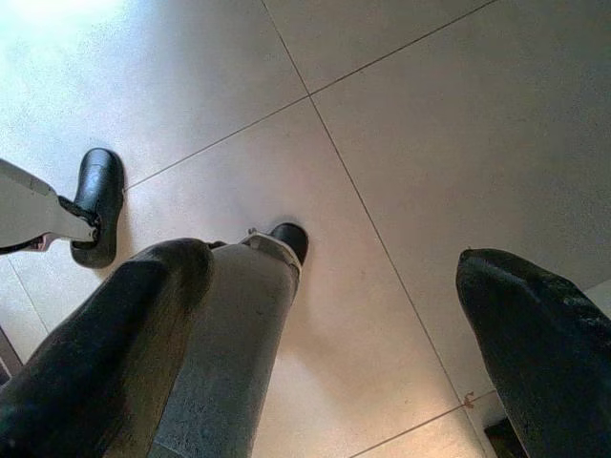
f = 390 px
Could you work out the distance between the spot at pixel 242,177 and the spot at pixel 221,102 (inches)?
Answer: 4.8 inches
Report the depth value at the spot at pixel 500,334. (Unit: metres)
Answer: 0.082 metres
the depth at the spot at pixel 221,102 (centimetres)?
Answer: 60.4 centimetres
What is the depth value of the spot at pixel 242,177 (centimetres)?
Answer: 61.6 centimetres
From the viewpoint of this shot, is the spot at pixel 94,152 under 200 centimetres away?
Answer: yes
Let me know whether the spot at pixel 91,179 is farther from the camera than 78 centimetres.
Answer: no
